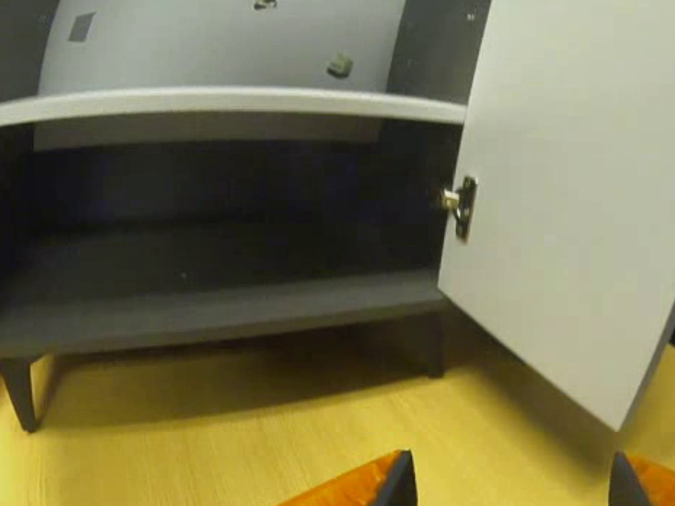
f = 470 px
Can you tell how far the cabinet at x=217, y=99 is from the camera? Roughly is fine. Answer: 314 mm.
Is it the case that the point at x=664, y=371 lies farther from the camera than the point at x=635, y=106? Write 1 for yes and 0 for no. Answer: 1
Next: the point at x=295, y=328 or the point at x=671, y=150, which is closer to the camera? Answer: The point at x=671, y=150.
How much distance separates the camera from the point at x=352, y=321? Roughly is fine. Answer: 394 mm.
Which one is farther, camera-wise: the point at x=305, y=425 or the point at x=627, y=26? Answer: The point at x=305, y=425.
